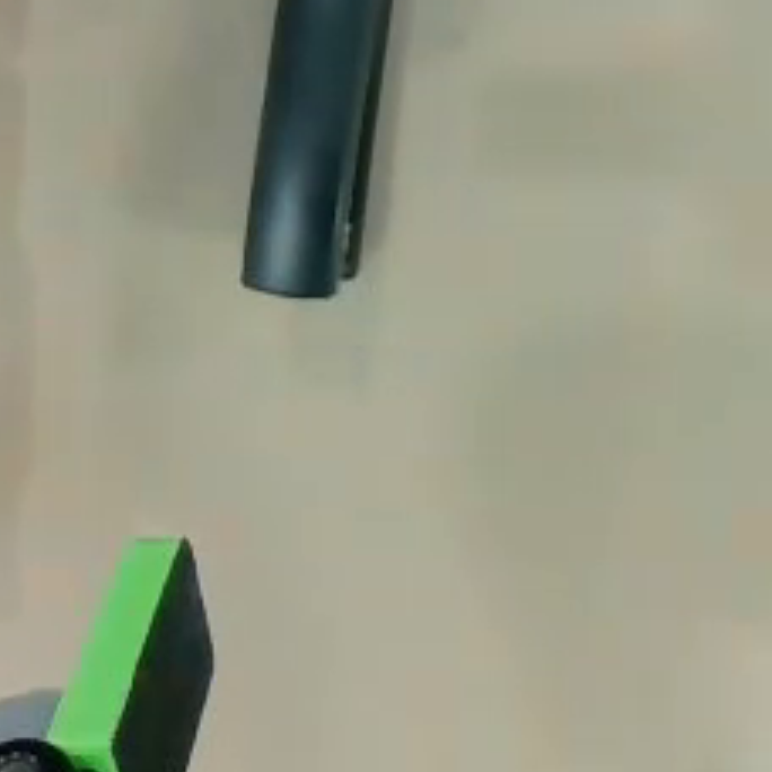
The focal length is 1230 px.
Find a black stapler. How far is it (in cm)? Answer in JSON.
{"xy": [316, 116], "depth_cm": 34.4}
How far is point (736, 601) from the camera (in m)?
0.44
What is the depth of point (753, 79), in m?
0.39
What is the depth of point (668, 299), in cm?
40.7
